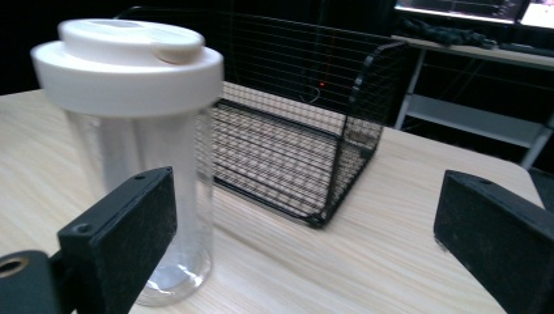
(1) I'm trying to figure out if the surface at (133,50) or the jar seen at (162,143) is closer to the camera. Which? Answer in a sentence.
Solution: Pretty sure it's the surface at (133,50).
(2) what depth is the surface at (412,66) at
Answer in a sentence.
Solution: It's 179.9 centimeters away.
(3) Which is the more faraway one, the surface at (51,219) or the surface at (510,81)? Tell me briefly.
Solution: The surface at (510,81), I'd say.
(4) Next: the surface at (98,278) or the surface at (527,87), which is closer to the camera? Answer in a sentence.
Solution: The surface at (98,278) is nearer.
